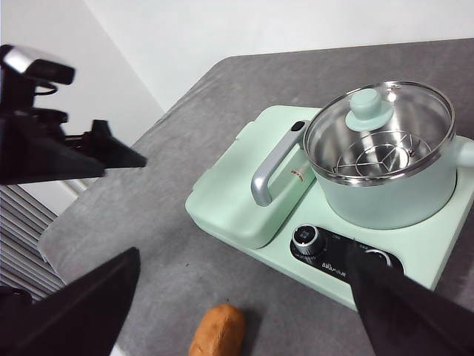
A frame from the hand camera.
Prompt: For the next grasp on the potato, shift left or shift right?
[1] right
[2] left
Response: 2

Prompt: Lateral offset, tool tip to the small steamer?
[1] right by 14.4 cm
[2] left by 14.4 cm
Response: 1

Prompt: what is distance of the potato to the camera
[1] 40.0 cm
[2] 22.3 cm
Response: 1

